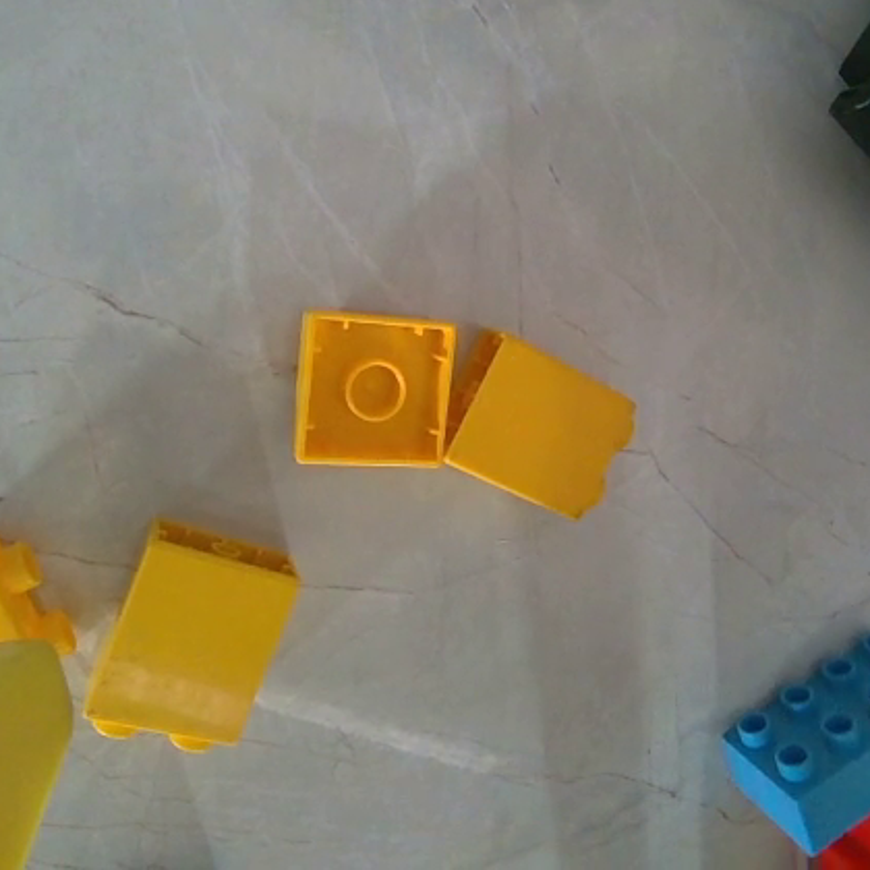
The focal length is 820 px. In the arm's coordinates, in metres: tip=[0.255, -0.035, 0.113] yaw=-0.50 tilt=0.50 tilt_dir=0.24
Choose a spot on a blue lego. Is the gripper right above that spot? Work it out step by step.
Blue lego: at (810, 738)
Going straight down, the gripper lands at: (308, 484)
Gap right in the image: about 0.135 m
Gap up in the image: about -0.084 m
Image right, in the arm's axes = (cos(yaw), sin(yaw)) = (cos(-0.50), sin(-0.50)) = (0.878, -0.479)
Image up, in the arm's axes = (-sin(yaw), cos(yaw)) = (0.479, 0.878)
Move = gap right * image right + gap up * image up = 0.135 * (0.878, -0.479) + (-0.084) * (0.479, 0.878) = (0.078, -0.138) m
Goal = tip + move = (0.255, -0.035) + (0.078, -0.138) = (0.333, -0.173) m
Length of the move = sqrt(0.078^2 + (-0.138)^2) = 0.159 m
Lined up (within 0.02 m)? 0.159 >= 0.02, so no
